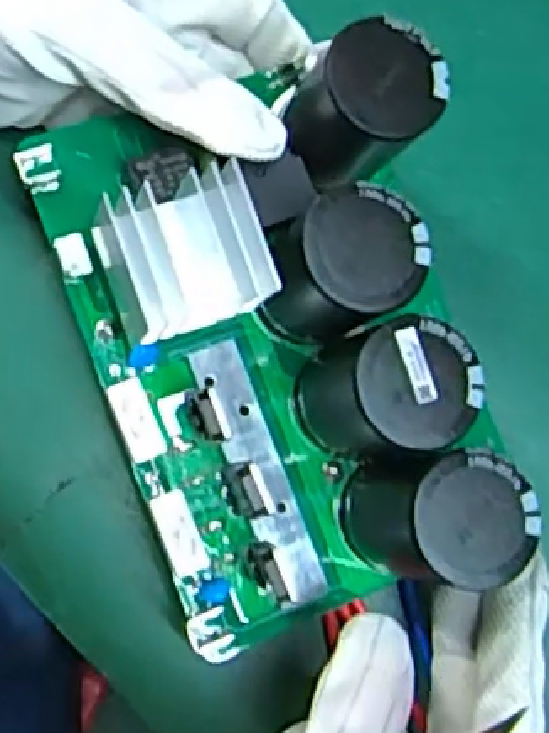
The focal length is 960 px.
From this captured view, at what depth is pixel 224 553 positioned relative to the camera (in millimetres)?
276

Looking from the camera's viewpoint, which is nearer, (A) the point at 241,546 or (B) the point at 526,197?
(A) the point at 241,546

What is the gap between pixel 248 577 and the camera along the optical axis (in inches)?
10.93

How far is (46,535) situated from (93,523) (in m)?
0.015

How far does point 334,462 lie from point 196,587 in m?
0.055

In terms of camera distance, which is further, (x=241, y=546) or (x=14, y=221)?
(x=14, y=221)

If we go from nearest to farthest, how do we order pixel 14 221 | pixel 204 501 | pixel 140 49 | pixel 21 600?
pixel 140 49 < pixel 204 501 < pixel 14 221 < pixel 21 600

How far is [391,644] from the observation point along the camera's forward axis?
0.819ft

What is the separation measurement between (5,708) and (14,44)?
1.034 ft

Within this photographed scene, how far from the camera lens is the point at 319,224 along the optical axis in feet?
0.799

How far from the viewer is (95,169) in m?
0.278

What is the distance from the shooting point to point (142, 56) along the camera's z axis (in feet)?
0.823

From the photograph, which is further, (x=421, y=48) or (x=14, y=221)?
(x=14, y=221)

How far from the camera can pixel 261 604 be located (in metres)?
0.278

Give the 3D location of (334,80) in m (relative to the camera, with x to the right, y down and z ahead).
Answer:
(0.016, -0.076, 0.252)

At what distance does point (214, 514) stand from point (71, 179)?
107 millimetres

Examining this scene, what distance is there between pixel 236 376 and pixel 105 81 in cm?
9.3

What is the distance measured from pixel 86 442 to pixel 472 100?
0.174 metres

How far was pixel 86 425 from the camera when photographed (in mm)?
303

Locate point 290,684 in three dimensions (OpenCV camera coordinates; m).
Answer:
(0.004, 0.096, 0.297)

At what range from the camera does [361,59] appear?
25.3cm

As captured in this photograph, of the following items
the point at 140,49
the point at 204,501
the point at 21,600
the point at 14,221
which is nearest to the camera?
the point at 140,49

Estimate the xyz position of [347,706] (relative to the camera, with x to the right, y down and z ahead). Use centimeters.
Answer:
(1.8, 8.3, 24.0)
